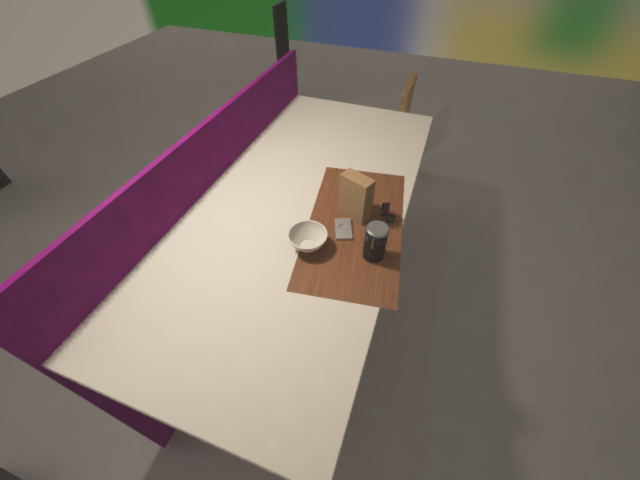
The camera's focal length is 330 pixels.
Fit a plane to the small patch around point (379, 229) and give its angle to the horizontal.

1 degree

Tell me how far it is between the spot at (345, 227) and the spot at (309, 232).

0.12 m

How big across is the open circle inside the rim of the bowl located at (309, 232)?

0.11 m

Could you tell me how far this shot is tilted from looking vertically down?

43 degrees

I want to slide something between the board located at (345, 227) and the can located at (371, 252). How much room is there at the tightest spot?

0.05 m

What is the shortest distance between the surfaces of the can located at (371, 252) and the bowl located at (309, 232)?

0.11 m

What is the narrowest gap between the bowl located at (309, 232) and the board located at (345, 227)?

0.05 m

